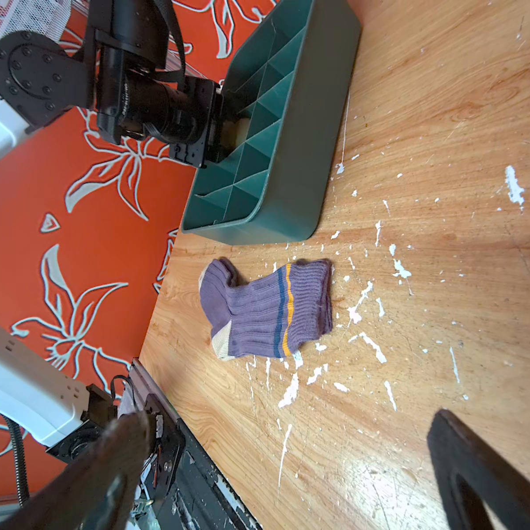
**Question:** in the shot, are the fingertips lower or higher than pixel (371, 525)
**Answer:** The fingertips are higher in the shot.

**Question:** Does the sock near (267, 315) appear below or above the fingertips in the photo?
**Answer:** In the photo, the sock near (267, 315) is above the fingertips.

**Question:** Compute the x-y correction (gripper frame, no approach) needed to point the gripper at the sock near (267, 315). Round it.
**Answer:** You'd move 2 centimetres to the left and 13 centimetres down.

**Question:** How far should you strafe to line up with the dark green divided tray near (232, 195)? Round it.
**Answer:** Estimate: 7 centimetres to the left.

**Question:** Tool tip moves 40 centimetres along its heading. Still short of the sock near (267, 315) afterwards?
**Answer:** No.

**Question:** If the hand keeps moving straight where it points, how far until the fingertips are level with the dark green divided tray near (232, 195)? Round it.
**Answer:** I'd say 34 centimetres.

